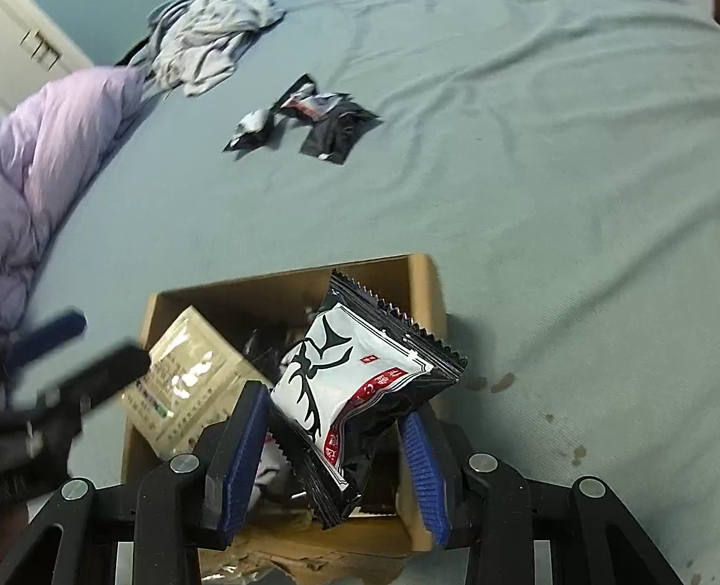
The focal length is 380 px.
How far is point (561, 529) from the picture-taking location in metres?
0.063

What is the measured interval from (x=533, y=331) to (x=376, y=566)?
5.96 inches

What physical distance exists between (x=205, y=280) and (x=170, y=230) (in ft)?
0.367

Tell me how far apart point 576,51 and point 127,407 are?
0.480 metres

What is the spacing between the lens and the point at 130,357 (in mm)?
133

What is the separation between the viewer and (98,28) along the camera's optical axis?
4.086ft

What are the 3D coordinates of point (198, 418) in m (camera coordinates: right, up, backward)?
(-0.086, -0.068, -0.186)

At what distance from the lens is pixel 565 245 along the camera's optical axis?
21.8 cm

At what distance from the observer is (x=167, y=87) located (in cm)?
64.0

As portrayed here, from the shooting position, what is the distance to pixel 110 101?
548 mm

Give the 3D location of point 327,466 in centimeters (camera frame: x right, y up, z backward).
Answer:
(-0.9, -5.0, -10.2)

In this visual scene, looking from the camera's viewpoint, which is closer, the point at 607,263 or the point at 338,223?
the point at 607,263

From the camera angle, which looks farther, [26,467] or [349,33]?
[349,33]

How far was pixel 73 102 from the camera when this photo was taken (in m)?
0.501

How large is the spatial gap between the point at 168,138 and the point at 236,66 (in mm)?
176

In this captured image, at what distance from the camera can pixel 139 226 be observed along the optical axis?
421 millimetres

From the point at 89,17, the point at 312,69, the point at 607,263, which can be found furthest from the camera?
the point at 89,17

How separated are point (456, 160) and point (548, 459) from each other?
0.219 meters

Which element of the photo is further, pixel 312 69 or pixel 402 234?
pixel 312 69

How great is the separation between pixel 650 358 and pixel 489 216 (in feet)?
0.466

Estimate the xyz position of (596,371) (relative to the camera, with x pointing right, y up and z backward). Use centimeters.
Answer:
(13.3, -4.3, -18.1)

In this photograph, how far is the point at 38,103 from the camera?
49.6 cm

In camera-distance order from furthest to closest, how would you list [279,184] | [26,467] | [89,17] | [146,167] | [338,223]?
[89,17]
[146,167]
[279,184]
[338,223]
[26,467]
